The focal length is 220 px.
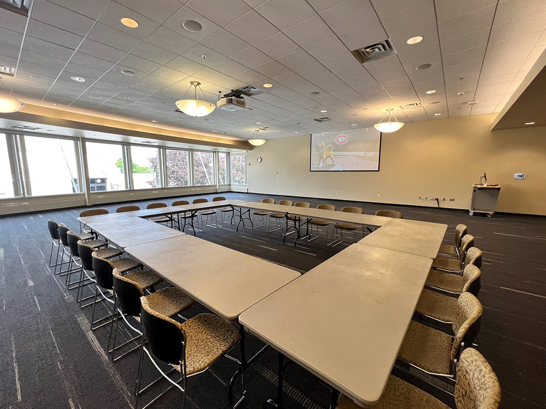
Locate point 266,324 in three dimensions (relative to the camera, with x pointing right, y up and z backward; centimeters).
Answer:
(-3, -62, -115)

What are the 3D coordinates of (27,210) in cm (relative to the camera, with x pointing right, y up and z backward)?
(-857, -21, -765)

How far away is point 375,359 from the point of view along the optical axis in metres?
0.95

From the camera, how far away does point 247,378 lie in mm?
1762

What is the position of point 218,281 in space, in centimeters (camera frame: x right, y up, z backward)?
(-41, -57, -165)

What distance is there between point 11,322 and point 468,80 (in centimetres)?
798

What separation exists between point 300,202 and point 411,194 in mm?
5907

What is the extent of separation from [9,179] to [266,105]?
8.89 metres

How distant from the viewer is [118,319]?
2.45 meters

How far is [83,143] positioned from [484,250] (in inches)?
500

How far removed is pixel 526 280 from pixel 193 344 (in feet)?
14.8

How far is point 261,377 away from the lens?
1.77 meters

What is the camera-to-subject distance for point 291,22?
8.94ft

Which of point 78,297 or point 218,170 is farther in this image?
point 218,170

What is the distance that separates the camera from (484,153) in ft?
24.5

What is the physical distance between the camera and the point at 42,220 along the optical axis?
6684 millimetres

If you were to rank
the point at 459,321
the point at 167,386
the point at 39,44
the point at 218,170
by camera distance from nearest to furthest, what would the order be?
the point at 459,321, the point at 167,386, the point at 39,44, the point at 218,170

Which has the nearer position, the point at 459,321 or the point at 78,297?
the point at 459,321

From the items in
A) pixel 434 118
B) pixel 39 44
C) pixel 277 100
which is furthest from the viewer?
pixel 434 118

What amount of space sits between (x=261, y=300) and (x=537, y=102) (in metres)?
6.58

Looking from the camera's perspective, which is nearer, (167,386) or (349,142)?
(167,386)

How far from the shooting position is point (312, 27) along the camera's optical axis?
2.83 meters

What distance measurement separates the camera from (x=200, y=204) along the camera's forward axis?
5556mm
